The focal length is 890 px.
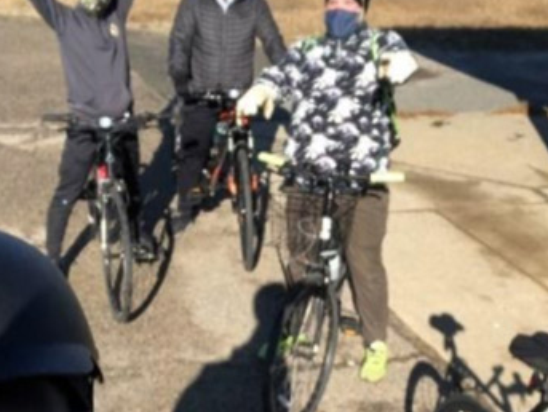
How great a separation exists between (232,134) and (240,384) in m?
2.17

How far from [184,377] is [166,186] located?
324cm

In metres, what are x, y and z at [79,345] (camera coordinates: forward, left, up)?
(1.42, 0.31, -0.23)

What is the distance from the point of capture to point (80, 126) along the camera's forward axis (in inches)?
220

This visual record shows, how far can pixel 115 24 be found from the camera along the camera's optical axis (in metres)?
5.75

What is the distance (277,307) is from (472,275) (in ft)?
5.08

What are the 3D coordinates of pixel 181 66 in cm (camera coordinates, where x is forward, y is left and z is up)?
(670, 69, 103)

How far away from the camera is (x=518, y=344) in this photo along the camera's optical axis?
298 cm

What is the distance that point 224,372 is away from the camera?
5.03m

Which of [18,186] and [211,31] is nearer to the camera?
[211,31]

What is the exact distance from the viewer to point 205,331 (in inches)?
216

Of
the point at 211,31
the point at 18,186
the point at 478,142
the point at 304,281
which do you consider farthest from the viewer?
the point at 478,142

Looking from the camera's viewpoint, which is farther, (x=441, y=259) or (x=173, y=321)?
(x=441, y=259)

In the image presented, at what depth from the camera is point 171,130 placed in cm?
938

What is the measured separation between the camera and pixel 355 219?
467cm

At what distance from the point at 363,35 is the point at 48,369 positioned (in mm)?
3445

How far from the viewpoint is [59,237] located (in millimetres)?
5920

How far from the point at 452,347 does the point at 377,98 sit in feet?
5.67

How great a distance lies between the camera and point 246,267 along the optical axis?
6375mm

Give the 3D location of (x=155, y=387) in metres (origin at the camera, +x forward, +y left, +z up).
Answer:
(4.83, 0.65, -1.00)

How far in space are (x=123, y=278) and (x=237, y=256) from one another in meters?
1.35

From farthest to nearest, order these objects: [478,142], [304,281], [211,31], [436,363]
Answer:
[478,142], [211,31], [436,363], [304,281]

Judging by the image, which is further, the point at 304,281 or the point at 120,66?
the point at 120,66
